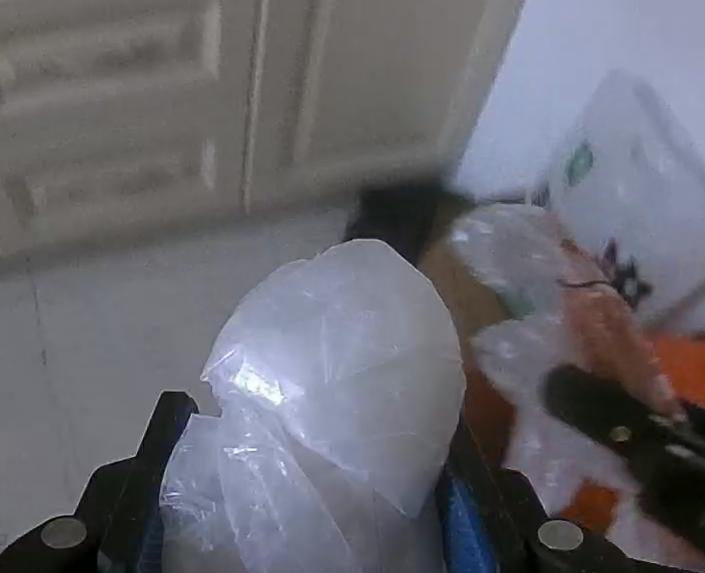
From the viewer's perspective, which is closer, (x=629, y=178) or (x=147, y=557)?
(x=147, y=557)

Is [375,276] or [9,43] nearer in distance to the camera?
[375,276]

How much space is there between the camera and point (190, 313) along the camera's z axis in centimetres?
95.0

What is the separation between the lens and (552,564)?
74 mm

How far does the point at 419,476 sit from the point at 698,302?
2.141 feet

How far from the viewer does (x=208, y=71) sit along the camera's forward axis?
0.70 m

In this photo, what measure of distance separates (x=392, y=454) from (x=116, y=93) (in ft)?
2.24

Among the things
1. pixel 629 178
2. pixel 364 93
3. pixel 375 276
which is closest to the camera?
pixel 375 276

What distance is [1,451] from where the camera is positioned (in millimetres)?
768

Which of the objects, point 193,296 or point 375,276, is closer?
point 375,276

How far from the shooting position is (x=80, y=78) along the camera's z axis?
2.077ft

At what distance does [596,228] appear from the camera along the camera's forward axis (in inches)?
29.63

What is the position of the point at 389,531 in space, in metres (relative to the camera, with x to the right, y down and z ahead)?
(0.006, 0.038, 0.095)

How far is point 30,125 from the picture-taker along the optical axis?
25.63 inches

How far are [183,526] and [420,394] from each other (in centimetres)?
4.1

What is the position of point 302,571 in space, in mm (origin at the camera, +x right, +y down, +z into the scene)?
(-7, 43, 90)

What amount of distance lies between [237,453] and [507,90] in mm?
933

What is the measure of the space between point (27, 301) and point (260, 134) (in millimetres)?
443

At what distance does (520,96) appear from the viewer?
0.91 m

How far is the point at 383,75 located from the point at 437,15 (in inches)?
4.28

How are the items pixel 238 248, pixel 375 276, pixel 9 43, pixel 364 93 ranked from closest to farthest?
pixel 375 276 < pixel 9 43 < pixel 364 93 < pixel 238 248

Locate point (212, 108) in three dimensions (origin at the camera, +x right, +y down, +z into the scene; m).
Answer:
(-0.169, -0.215, 0.747)

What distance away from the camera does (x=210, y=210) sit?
0.89 m
